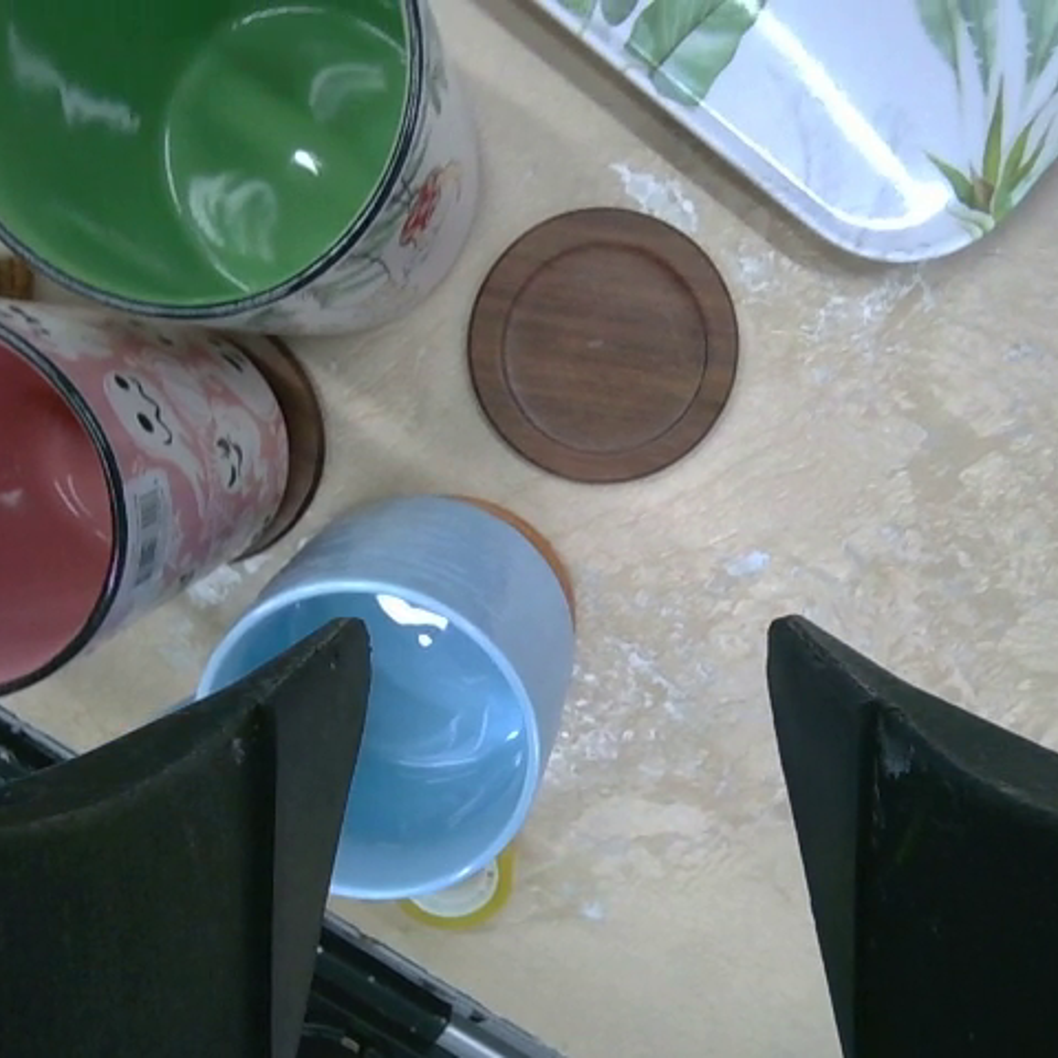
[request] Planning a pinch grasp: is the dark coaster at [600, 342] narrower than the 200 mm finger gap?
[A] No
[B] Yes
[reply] B
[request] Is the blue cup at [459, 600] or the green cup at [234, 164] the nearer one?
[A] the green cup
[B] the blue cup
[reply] B
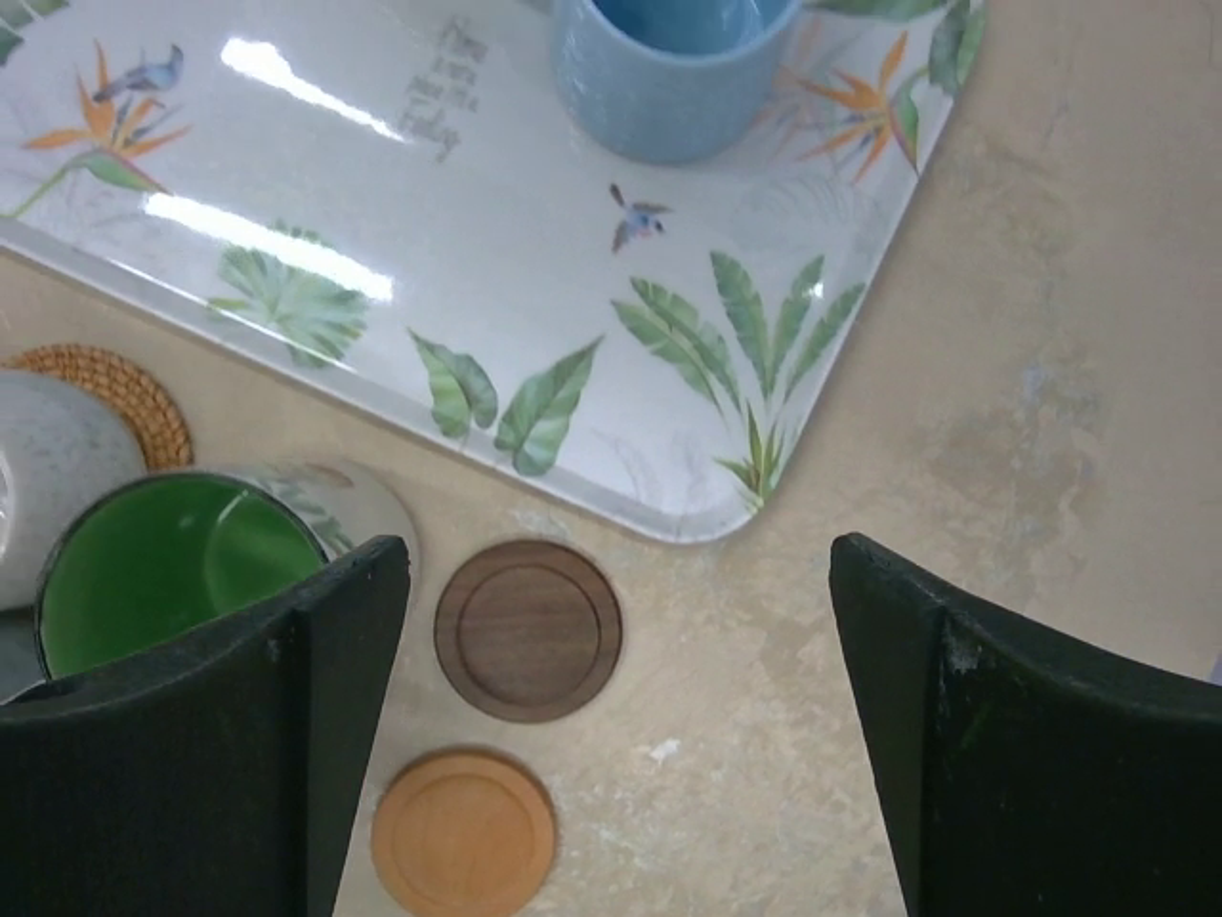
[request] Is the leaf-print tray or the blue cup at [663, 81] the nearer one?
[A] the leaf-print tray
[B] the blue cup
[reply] B
